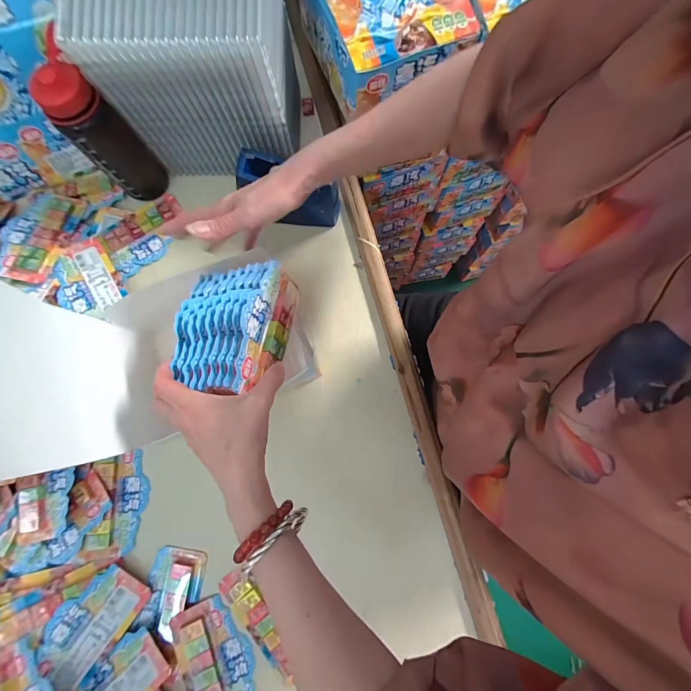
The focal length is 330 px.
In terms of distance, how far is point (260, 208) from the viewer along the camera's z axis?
0.313m

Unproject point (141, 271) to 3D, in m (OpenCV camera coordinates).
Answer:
(-0.299, -0.109, 0.482)

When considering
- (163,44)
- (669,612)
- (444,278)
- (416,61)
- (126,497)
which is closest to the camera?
(669,612)

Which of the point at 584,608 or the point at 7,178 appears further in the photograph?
the point at 7,178

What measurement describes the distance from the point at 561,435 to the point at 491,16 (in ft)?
1.470

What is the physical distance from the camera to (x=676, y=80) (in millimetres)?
153

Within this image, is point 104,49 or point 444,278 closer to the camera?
point 104,49

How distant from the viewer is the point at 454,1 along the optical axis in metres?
0.366

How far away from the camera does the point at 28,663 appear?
0.367 metres

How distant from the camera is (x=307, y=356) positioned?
443mm

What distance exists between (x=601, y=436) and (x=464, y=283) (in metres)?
1.019

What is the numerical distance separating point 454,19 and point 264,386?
446 millimetres

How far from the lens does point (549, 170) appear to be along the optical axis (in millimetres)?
213

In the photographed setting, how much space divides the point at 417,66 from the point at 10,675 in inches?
32.16

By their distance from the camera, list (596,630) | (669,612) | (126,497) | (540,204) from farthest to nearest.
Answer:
(126,497) → (540,204) → (596,630) → (669,612)

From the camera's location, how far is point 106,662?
0.386 metres

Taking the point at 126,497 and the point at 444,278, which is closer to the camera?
the point at 126,497

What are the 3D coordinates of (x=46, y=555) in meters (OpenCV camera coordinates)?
(-0.368, 0.258, 0.404)

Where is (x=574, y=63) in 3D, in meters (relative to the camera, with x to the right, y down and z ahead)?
(0.146, -0.181, 0.210)

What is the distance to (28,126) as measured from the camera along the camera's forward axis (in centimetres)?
44.1

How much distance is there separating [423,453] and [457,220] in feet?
1.840

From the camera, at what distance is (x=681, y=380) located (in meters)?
0.146

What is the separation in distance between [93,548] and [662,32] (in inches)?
26.04
